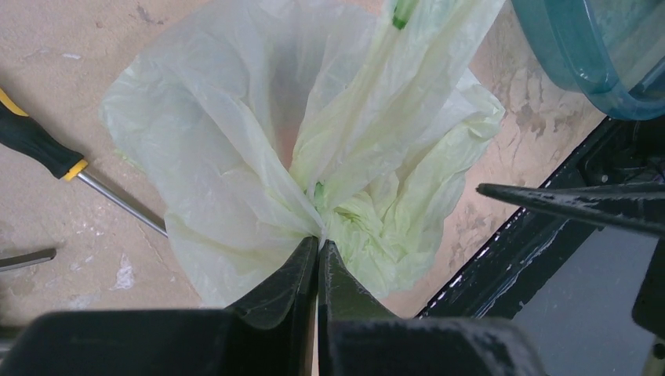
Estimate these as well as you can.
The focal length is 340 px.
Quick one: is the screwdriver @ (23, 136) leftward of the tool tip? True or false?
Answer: True
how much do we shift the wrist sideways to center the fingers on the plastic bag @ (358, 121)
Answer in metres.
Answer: Should be 0.018 metres to the right.
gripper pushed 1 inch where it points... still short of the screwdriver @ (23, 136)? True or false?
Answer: True
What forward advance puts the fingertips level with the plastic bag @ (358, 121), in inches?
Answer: Around 1.8 inches to go.
